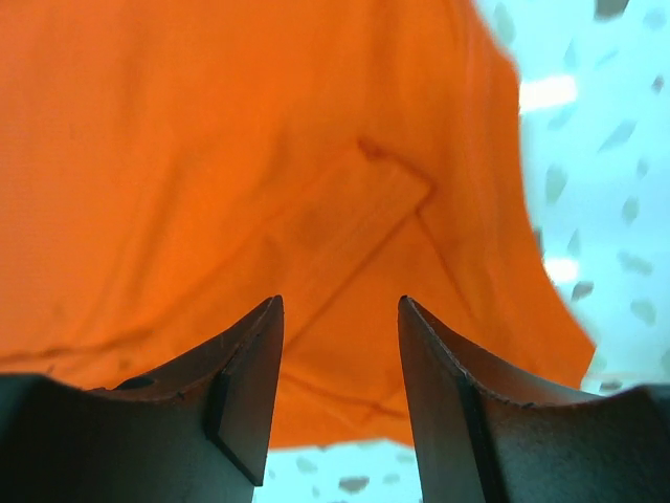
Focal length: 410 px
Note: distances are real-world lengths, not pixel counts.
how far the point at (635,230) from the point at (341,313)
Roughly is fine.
151 millimetres.
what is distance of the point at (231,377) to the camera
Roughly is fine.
81 millimetres.
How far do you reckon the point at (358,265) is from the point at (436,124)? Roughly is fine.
80 millimetres.
